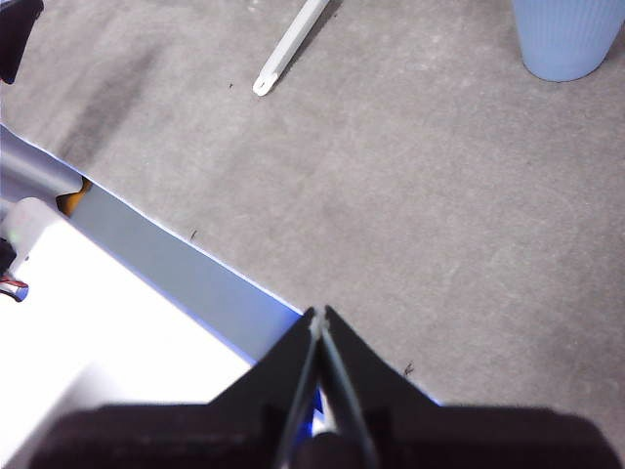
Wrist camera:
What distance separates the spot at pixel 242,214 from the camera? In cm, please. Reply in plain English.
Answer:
From the lens, the spot at pixel 242,214 is about 38.5 centimetres away.
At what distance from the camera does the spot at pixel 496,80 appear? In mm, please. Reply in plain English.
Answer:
The distance from the camera to the spot at pixel 496,80 is 339 millimetres.
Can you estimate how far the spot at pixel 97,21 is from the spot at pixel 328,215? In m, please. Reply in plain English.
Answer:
The segment joining the spot at pixel 328,215 and the spot at pixel 97,21 has a length of 0.456 metres.
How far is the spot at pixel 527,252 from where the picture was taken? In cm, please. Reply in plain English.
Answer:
The camera sees the spot at pixel 527,252 at a depth of 28.9 centimetres.
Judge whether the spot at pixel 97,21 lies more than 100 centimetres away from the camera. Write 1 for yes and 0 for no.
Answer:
0
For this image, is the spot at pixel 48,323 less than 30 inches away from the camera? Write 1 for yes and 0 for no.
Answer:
1
